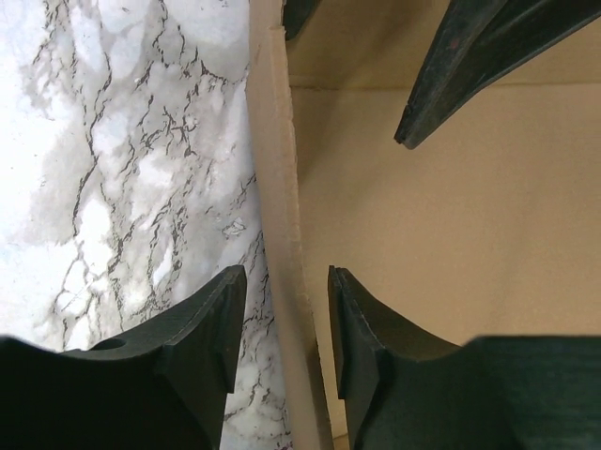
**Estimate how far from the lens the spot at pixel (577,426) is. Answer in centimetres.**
2.9 centimetres

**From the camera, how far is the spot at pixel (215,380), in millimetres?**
104 millimetres

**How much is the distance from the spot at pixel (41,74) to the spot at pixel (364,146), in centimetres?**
15.6 centimetres

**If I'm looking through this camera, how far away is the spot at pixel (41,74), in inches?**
6.4 inches

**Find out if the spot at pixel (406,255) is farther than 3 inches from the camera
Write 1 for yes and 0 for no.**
1

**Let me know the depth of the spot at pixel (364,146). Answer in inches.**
7.8 inches

